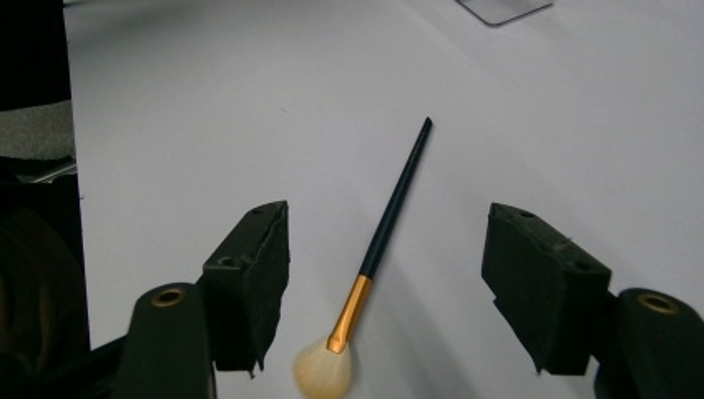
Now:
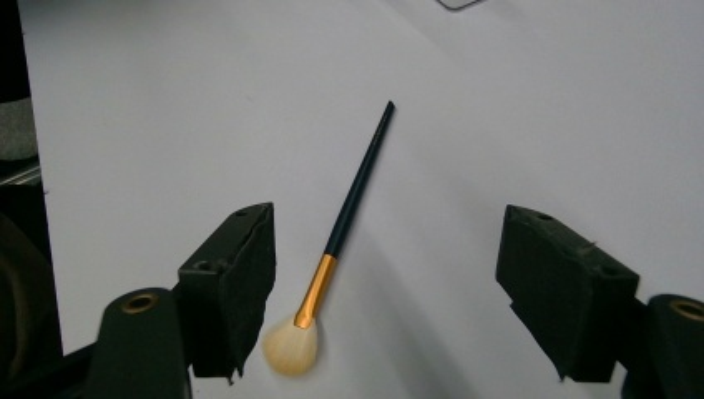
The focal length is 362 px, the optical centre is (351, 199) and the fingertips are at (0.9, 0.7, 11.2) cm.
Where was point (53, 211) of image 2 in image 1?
[87, 215]
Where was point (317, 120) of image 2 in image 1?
[352, 135]
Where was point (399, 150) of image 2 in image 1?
[436, 168]
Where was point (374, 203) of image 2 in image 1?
[410, 223]
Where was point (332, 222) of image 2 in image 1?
[368, 241]
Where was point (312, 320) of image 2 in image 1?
[346, 344]
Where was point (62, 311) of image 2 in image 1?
[90, 310]
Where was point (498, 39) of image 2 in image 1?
[539, 56]
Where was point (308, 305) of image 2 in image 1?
[341, 328]
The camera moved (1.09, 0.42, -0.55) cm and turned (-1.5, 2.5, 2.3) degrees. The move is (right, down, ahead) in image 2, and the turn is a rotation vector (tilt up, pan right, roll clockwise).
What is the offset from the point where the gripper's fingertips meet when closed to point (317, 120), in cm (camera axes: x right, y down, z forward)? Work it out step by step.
Match in image 1: (352, 135)
Lens distortion: small
With the camera's turn undone = (352, 135) rotated by (1.5, -2.5, -2.3) degrees = (333, 125)
Parallax in x = 333 - 317 = 16 px
Pixels from centre = 333 - 351 = -18 px
Depth = (focal length · move right - pixels from centre · move ahead) / parallax = (362 · 1.09 - (-18) · (-0.55)) / 16 = (394.58 - 9.9) / 16 = 384.68 / 16 = 24.0 cm
Right of the camera = (x - centre x) · depth / focal length = (317 - 351) · 24.0 / 362 = -2.3 cm
Down from the camera = (y - centre y) · depth / focal length = (120 - 199) · 24.0 / 362 = -5.2 cm
Offset = (right, down, depth) - fingertips = (-2.3, -5.2, 24.0) - (0.9, 0.7, 11.2) = (-3.2, -5.9, 12.8) cm
Between the fingers? no
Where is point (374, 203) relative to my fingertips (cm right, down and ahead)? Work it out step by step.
Match in image 1: (410, 223)
Lens distortion: small
With the camera's turn undone = (410, 223) rotated by (1.5, -2.5, -2.3) degrees = (395, 211)
Parallax in x = 395 - 374 = 21 px
Pixels from centre = 395 - 351 = 44 px
Depth = (focal length · move right - pixels from centre · move ahead) / parallax = (362 · 1.09 - 44 · (-0.55)) / 21 = (394.58 - (-24.2)) / 21 = 418.78 / 21 = 19.9 cm
Right of the camera = (x - centre x) · depth / focal length = (374 - 351) · 19.9 / 362 = 1.3 cm
Down from the camera = (y - centre y) · depth / focal length = (203 - 199) · 19.9 / 362 = 0.2 cm
Offset = (right, down, depth) - fingertips = (1.3, 0.2, 19.9) - (0.9, 0.7, 11.2) = (0.4, -0.5, 8.7) cm
Between the fingers? no
